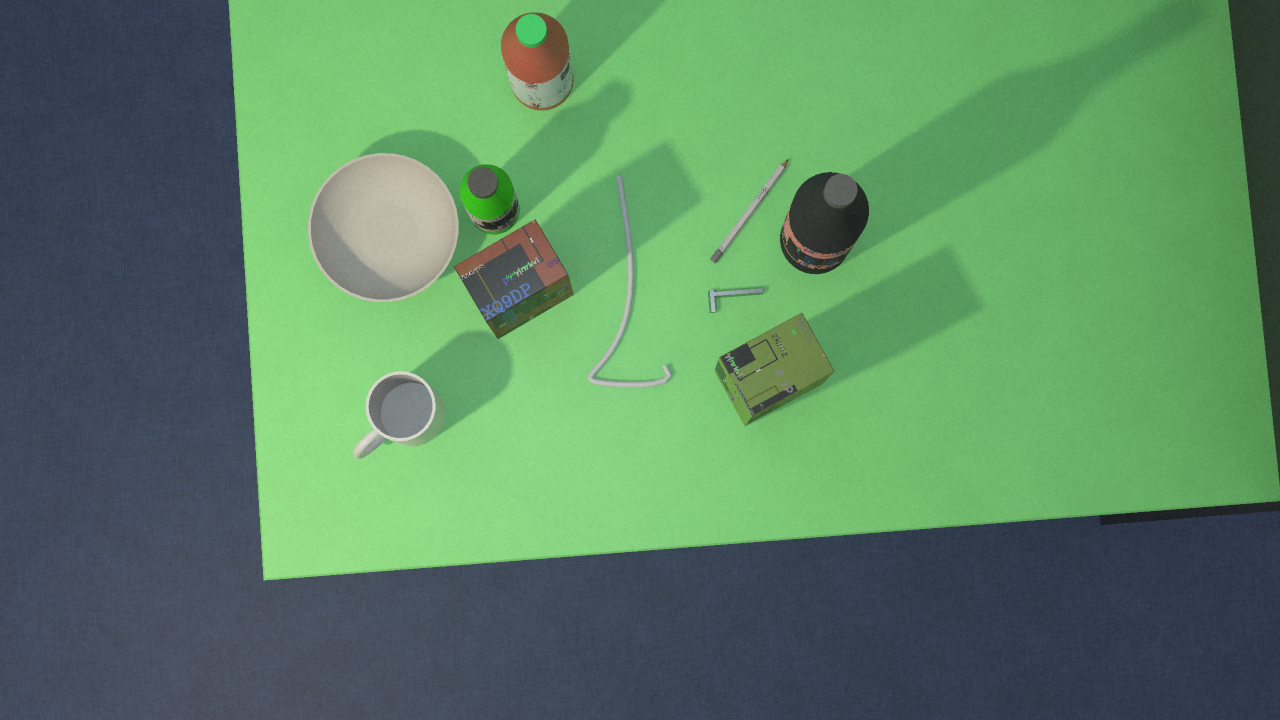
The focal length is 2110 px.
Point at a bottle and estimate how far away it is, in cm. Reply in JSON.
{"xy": [537, 60], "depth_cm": 209.8}
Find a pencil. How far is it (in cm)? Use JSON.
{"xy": [748, 212], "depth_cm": 225.2}
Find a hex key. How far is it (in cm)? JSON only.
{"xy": [730, 293], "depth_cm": 224.5}
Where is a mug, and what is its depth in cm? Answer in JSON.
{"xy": [401, 412], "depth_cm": 223.7}
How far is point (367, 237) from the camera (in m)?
2.255
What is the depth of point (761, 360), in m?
2.091
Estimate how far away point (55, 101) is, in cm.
318.5
